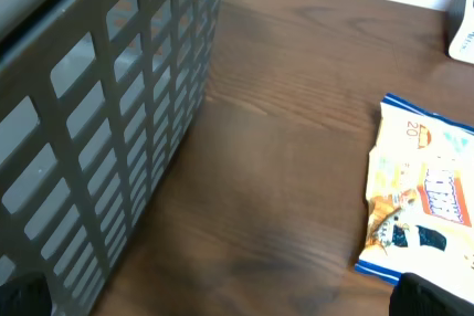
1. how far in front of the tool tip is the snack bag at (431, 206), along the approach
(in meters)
0.218 m
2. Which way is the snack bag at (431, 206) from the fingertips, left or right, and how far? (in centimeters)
right: 20.3 cm
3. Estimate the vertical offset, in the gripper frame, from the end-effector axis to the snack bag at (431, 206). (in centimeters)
down: 11.1 cm
